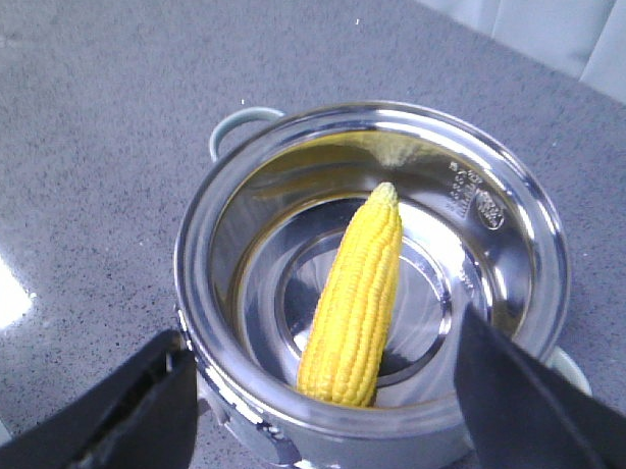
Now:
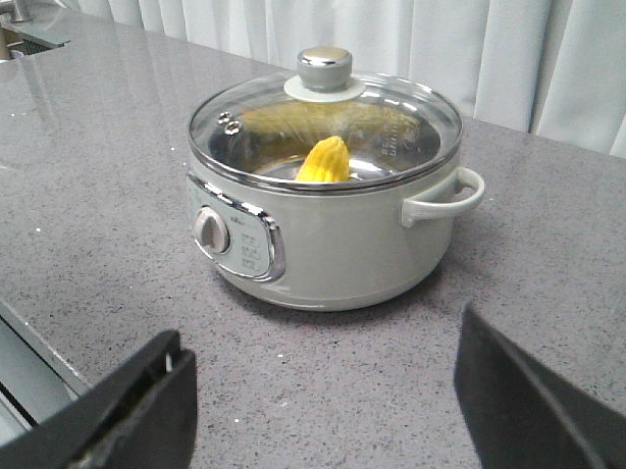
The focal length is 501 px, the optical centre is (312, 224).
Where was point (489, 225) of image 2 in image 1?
[577, 307]
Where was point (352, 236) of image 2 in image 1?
[388, 459]
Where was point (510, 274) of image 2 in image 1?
hidden
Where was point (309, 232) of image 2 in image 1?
[328, 454]
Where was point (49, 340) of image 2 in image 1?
hidden
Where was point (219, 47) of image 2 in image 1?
out of view
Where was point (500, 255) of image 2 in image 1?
[584, 367]
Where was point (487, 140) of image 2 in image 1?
[595, 130]
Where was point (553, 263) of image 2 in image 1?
out of view
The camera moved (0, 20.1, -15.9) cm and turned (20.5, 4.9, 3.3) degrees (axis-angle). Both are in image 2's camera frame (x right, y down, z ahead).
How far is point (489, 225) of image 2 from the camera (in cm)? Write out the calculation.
Match in image 1: (577, 307)
Lens distortion: small
With the camera's turn undone = (577, 307) rotated by (-20.5, -4.9, -3.3) degrees = (564, 487)
Parallax in y = 487 - 225 = 262 px
Pixels from centre = 487 - 224 = 263 px
Depth = (focal length * move down - pixels from centre * move ahead) / parallax = (501 * 20.1 - 263 * (-15.9)) / 262 = (10070.1 - (-4181.7)) / 262 = 14251.8 / 262 = 54.4 cm
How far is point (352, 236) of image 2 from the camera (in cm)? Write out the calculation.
Match in image 1: (388, 459)
Lens distortion: small
With the camera's turn undone = (388, 459) rotated by (-20.5, -4.9, -3.3) degrees = (383, 725)
Parallax in y = 725 - 236 = 489 px
Pixels from centre = 725 - 224 = 501 px
Depth = (focal length * move down - pixels from centre * move ahead) / parallax = (501 * 20.1 - 501 * (-15.9)) / 489 = (10070.1 - (-7965.9)) / 489 = 18036 / 489 = 36.9 cm
